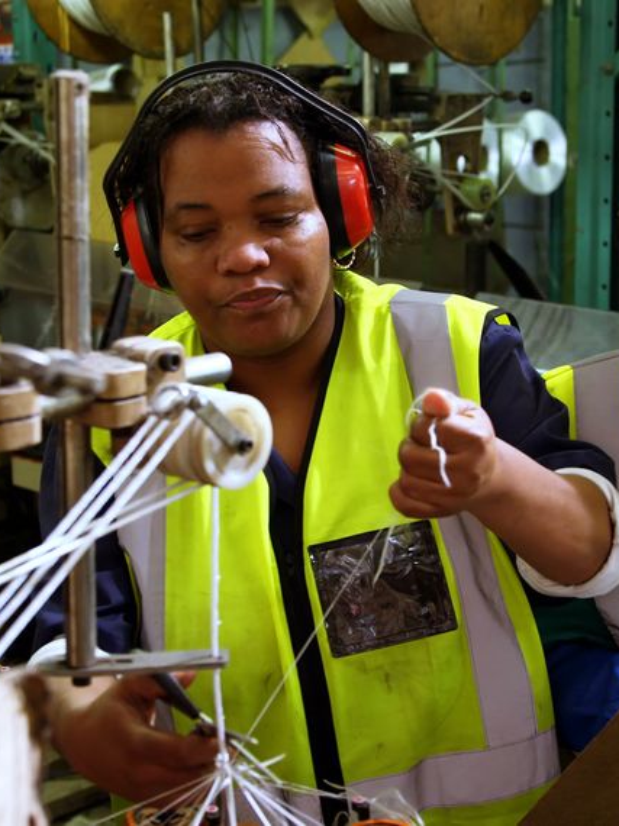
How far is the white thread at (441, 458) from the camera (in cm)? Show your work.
Opposite edges: (430, 423), (449, 487)
Actual size: about 6.4 cm
Size in pixels = sqrt((449 - 430)^2 + (487 - 423)^2) = 67 px
Focal length: about 1550 px
Depth = focal length * actual size / size in pixels = 1550 * 6.4 / 67 = 148.1 cm
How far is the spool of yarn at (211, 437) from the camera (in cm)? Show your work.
Opposite edges: (174, 443), (268, 458)
Actual size: about 7.5 cm
Size in pixels = sqrt((268 - 174)^2 + (458 - 443)^2) = 95 px
Depth = focal length * actual size / size in pixels = 1550 * 7.5 / 95 = 122.4 cm
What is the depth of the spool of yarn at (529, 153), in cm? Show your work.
Opposite edges: (535, 108), (536, 196)
Actual size: about 25.6 cm
Size in pixels = sqrt((536 - 535)^2 + (196 - 108)^2) = 88 px
Depth = focal length * actual size / size in pixels = 1550 * 25.6 / 88 = 450.9 cm
